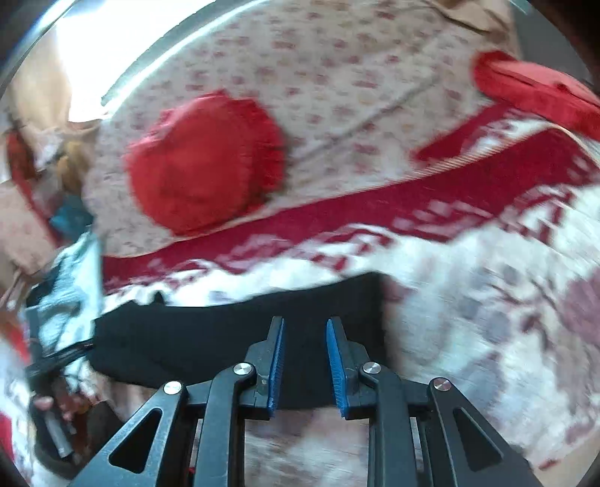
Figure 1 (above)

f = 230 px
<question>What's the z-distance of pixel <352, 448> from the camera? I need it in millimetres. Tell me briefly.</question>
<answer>The distance from the camera to pixel <352, 448> is 144 mm.</answer>
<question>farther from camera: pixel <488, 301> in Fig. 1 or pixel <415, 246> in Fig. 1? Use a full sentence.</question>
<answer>Between pixel <488, 301> in Fig. 1 and pixel <415, 246> in Fig. 1, the greater distance from the camera belongs to pixel <415, 246> in Fig. 1.</answer>
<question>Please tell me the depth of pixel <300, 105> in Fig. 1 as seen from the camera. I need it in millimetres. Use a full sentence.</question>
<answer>The camera sees pixel <300, 105> in Fig. 1 at a depth of 429 mm.</answer>
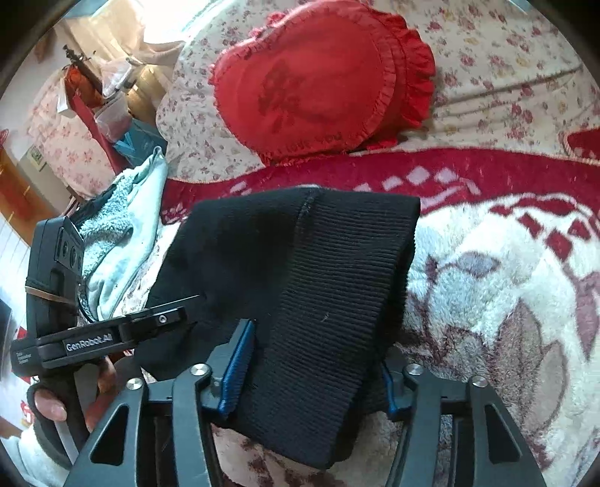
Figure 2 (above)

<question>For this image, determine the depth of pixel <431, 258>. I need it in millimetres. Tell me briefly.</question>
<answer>Looking through the camera, pixel <431, 258> is about 135 mm away.</answer>
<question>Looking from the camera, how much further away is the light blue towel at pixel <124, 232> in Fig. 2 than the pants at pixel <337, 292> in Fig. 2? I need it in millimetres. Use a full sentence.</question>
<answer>The depth of the light blue towel at pixel <124, 232> in Fig. 2 minus the depth of the pants at pixel <337, 292> in Fig. 2 comes out to 328 mm.</answer>
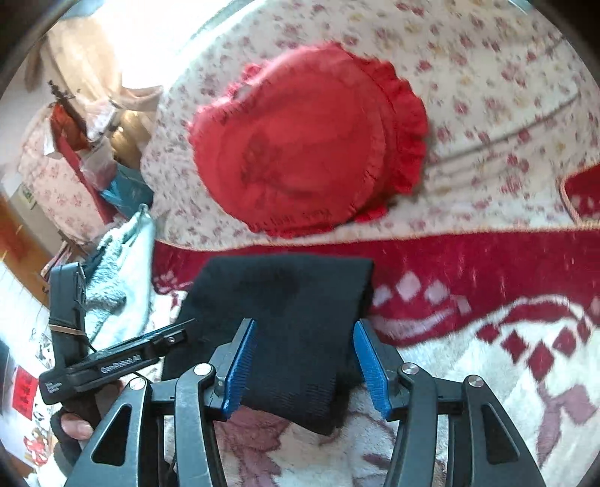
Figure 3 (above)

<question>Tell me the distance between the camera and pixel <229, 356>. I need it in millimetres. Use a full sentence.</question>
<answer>From where the picture was taken, pixel <229, 356> is about 88 mm away.</answer>
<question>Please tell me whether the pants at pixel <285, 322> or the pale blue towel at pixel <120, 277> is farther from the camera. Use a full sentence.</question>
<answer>Out of the pants at pixel <285, 322> and the pale blue towel at pixel <120, 277>, the one further from the camera is the pale blue towel.</answer>
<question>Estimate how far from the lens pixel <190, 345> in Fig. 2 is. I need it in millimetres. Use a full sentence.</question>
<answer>From where the picture was taken, pixel <190, 345> in Fig. 2 is about 143 mm away.</answer>
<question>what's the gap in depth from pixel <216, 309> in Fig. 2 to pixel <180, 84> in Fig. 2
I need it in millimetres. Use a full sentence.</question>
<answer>The distance from the camera to pixel <180, 84> in Fig. 2 exceeds that to pixel <216, 309> in Fig. 2 by 382 mm.</answer>
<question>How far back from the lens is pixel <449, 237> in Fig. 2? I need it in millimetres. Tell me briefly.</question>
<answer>Pixel <449, 237> in Fig. 2 sits 134 mm from the camera.</answer>
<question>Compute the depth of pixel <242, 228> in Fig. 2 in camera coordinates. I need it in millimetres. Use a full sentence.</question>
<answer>The distance between the lens and pixel <242, 228> in Fig. 2 is 142 mm.</answer>
